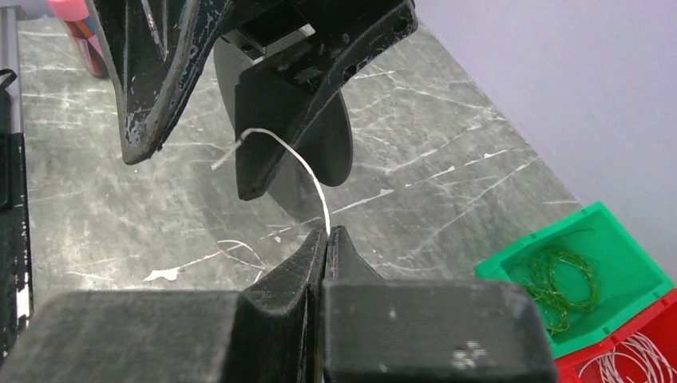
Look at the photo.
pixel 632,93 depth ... 44 centimetres.
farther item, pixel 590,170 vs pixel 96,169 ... Pixel 590,170.
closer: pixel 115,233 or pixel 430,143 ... Pixel 115,233.
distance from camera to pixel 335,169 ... 40 centimetres.
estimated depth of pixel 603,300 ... 45 centimetres.
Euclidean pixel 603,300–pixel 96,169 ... 68 centimetres.
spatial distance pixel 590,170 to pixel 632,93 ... 12 centimetres.
